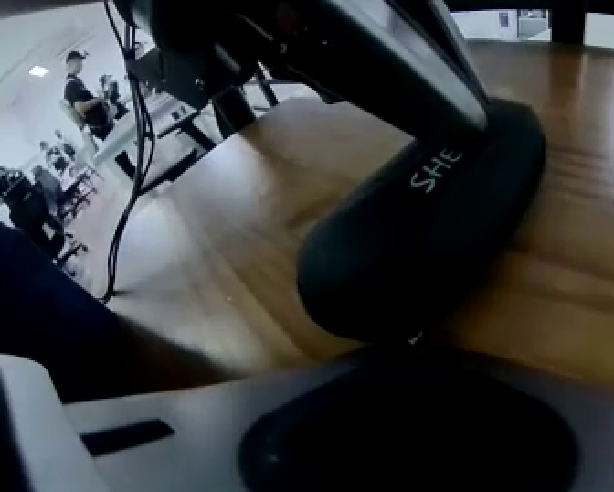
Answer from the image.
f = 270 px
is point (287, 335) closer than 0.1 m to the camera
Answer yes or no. No
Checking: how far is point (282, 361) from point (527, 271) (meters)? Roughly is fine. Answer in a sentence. That's roughly 0.14 m.
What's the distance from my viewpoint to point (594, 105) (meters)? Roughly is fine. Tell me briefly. 0.13 m.
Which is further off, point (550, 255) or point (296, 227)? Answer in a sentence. It would be point (296, 227).
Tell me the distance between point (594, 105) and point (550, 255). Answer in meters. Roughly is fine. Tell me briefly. approx 0.17 m
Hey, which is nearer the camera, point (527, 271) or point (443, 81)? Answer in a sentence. It's point (443, 81).
